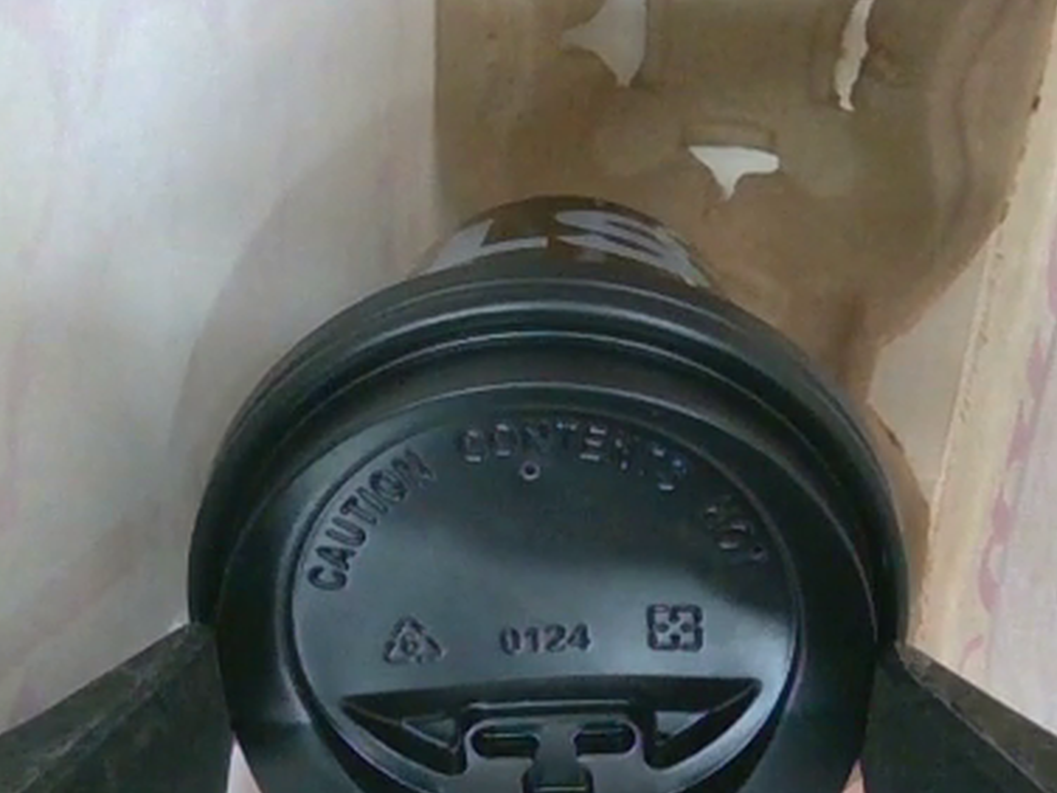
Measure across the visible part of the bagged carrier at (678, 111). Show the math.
True size ≈ 10.2 cm
Edges: (437, 111), (1030, 111)
Apparent size = 1030 - 437 = 593 px
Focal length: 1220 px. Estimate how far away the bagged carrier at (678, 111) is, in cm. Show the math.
Depth = focal length * true size / apparent size = 1220 * 10.2 / 593 = 21.0 cm
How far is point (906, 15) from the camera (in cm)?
20.3
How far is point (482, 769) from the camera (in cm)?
14.2
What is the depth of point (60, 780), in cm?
9.6
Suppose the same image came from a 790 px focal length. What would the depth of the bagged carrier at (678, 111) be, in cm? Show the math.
Depth = focal length * true size / apparent size = 790 * 10.2 / 593 = 13.6 cm
